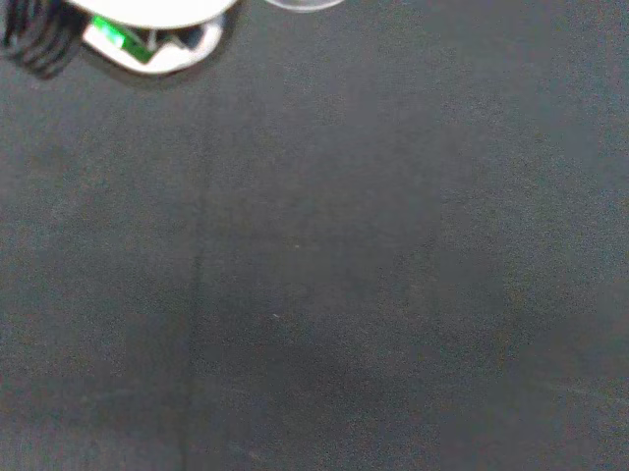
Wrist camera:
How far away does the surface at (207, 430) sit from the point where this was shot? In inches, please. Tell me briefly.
The camera is 8.3 inches from the surface at (207, 430).

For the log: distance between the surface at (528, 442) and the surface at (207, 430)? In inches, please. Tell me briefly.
Estimated: 4.6 inches.

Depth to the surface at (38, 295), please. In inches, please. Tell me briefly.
I'd estimate 8.7 inches.

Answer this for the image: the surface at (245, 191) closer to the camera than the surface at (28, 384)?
no

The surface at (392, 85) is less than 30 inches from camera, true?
yes

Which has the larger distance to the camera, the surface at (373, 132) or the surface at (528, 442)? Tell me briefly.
The more distant is the surface at (373, 132).

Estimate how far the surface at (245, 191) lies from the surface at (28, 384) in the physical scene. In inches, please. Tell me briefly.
Straight line: 4.2 inches.

